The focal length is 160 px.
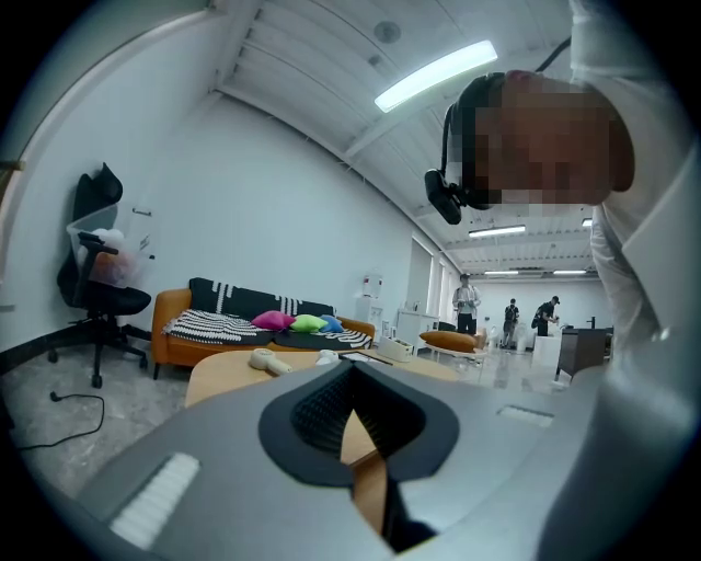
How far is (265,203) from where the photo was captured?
1572 millimetres

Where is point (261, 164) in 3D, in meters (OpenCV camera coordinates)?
(-1.016, -1.300, 1.506)

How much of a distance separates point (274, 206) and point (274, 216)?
0.386 ft

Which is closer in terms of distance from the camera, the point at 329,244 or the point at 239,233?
the point at 239,233

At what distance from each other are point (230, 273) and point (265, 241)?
0.48 m

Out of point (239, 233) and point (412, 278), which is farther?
point (412, 278)

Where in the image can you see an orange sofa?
(173,348)

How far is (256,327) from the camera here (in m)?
1.10

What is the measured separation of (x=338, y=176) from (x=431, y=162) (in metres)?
1.44

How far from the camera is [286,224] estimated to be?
5.711 ft

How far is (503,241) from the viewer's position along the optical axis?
3.29m

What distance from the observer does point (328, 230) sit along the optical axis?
211.0cm

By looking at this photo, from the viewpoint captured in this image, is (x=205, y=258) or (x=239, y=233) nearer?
(x=205, y=258)

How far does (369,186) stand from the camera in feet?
8.80

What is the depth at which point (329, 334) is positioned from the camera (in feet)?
4.79

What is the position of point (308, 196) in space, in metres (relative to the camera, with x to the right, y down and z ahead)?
(-0.543, -1.051, 1.917)

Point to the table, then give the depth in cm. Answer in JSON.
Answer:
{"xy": [237, 366], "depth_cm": 37.2}

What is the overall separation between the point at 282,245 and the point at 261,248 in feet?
0.75

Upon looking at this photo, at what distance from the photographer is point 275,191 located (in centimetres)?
164.0
